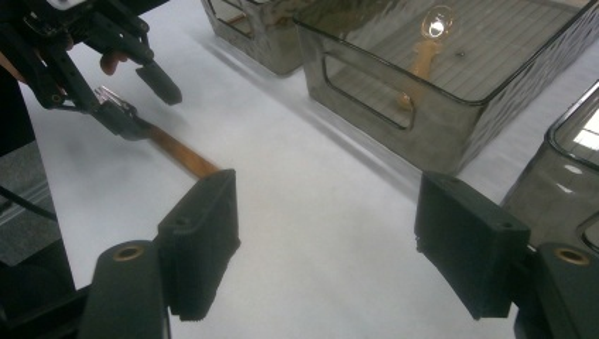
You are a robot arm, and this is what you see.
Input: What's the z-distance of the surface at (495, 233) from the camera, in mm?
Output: 68mm
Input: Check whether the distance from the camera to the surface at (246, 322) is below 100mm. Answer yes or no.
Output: no
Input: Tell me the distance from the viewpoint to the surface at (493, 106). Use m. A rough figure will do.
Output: 0.17m
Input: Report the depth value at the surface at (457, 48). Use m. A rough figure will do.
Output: 0.29m
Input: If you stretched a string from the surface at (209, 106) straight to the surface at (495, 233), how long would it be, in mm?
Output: 284mm
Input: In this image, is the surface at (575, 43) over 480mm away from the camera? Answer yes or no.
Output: no
